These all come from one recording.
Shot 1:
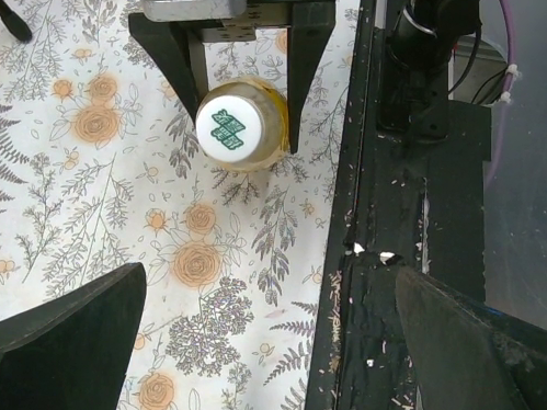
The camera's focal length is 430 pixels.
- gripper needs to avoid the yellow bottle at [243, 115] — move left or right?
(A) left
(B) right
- (B)
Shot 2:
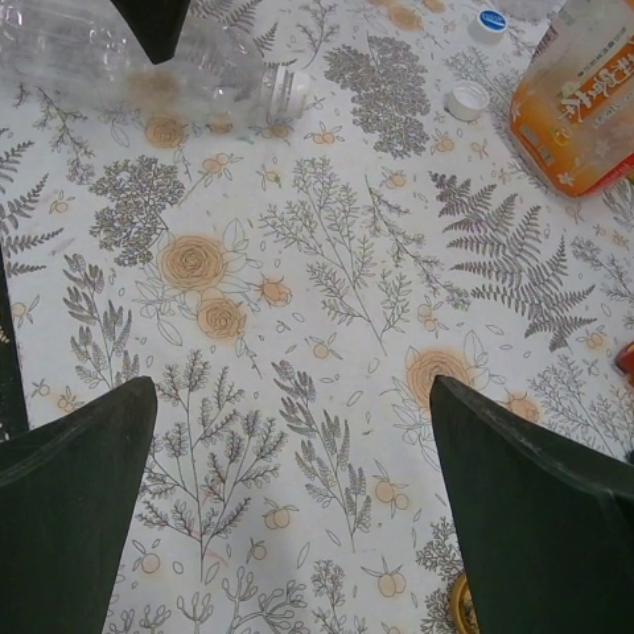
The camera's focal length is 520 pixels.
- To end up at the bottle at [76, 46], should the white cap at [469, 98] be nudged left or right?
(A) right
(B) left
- (B)
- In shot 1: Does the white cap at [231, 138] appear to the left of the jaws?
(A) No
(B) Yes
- (B)
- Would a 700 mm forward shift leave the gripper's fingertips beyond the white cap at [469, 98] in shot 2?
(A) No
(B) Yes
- (B)
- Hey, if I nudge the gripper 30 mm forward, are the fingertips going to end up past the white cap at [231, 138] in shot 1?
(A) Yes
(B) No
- (B)
